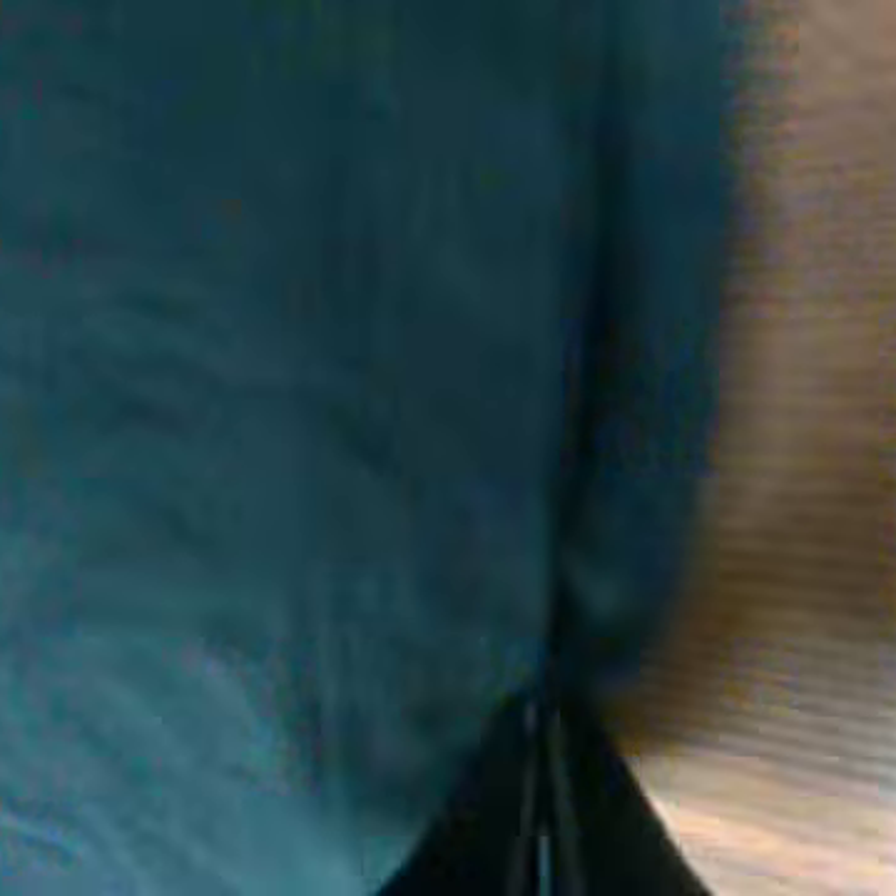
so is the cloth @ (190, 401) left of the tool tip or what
Yes.
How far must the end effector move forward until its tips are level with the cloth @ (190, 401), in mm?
27mm.
